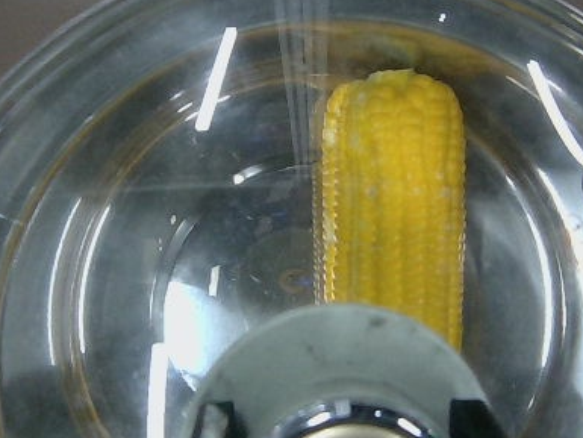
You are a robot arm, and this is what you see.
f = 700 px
Input: Could you tell me how far apart the spot at 182,288 and the spot at 539,219 really are? (in m)
Output: 0.140
Input: Give me the range from the camera to the spot at 164,250. (in m)
Output: 0.276
Input: So how far is the spot at 509,352 from the spot at 305,375? (in m)
Output: 0.158
